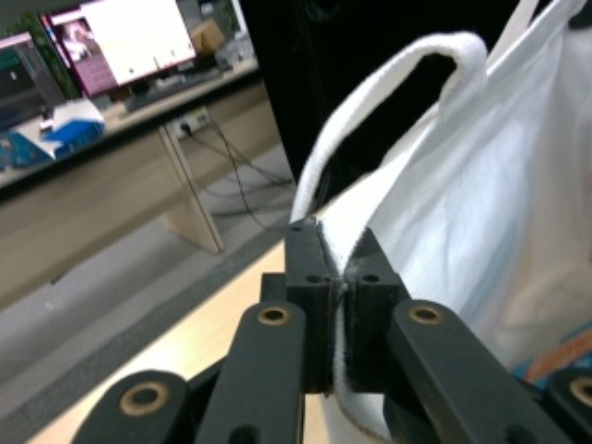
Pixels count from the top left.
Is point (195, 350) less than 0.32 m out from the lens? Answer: no
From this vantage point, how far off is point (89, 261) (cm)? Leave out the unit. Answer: 241.0
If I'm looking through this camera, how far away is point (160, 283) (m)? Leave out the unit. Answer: 2.013
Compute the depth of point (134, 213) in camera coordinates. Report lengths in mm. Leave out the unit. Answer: 1710
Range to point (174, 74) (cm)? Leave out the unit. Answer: 206.3
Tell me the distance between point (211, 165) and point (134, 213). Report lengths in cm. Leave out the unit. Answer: 41.5
